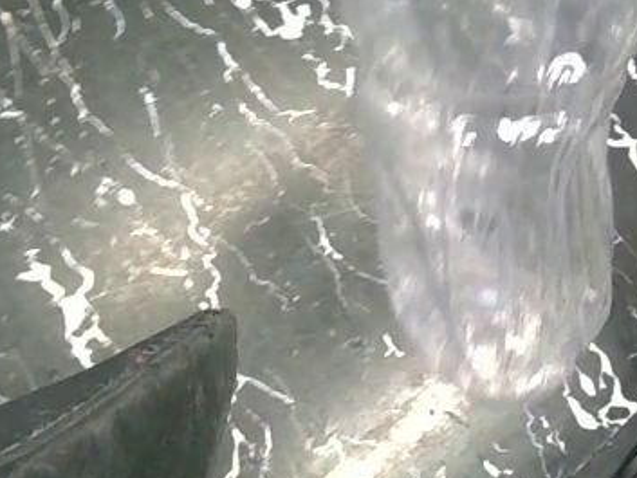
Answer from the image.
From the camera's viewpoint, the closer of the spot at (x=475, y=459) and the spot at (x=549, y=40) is the spot at (x=549, y=40).
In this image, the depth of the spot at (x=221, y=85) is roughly four hundred fifty-five millimetres.
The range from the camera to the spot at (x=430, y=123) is one hundred forty-one millimetres.
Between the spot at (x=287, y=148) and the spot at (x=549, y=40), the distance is three hundred thirty-three millimetres.
